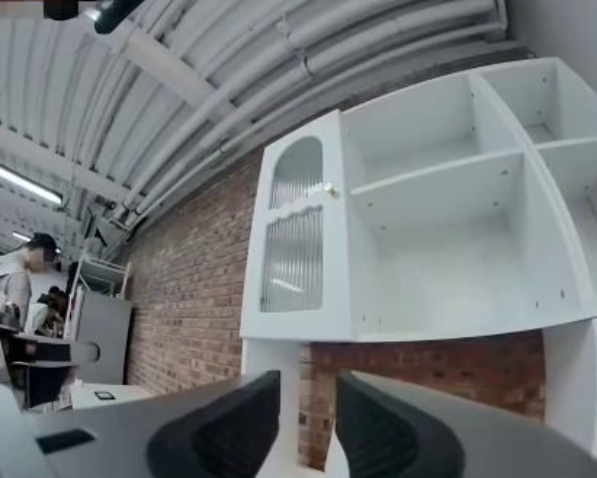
(1) Camera distance of the spot at pixel column 414, row 343?
Solution: 54.6 centimeters
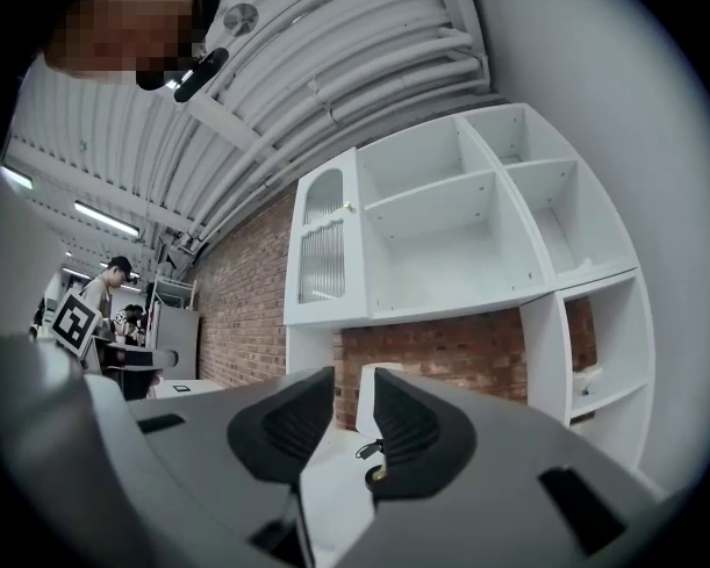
(2) Camera distance of the spot at pixel column 510, row 216?
Solution: 34.0 centimeters
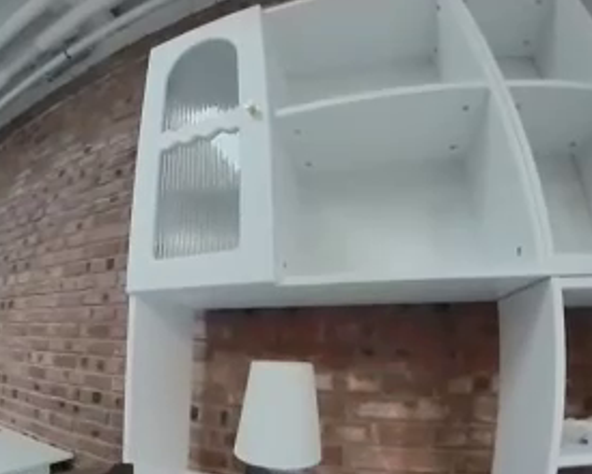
(3) Camera distance of the spot at pixel column 190, row 182?
Solution: 61.0 centimeters
